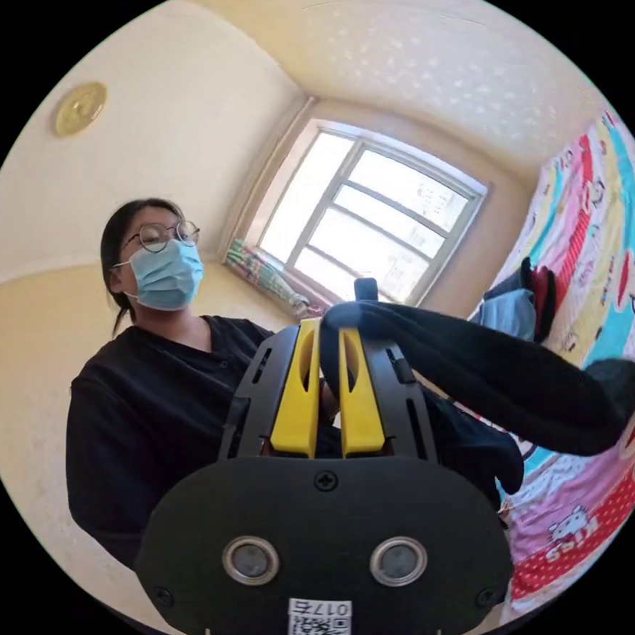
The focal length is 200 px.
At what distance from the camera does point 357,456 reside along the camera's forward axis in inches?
2.19

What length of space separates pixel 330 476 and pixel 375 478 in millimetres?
12

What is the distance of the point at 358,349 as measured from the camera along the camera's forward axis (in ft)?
0.31

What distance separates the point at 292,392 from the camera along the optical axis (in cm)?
7.4

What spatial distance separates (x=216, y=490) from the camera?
38mm

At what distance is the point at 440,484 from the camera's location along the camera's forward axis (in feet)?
0.12

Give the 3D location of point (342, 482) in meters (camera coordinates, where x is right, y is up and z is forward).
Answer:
(0.006, -0.043, 0.041)

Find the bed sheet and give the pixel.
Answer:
(613, 261)

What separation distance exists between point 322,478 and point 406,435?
0.03m

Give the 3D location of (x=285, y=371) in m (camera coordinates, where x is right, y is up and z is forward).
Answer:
(-0.014, -0.023, 0.082)

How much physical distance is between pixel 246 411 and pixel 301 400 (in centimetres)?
2.2

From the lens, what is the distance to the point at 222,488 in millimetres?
39

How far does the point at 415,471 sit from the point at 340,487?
0.069 feet

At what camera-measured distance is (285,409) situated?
68 mm

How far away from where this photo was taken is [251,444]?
0.06m

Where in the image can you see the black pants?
(505, 391)

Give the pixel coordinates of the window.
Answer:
(368, 225)
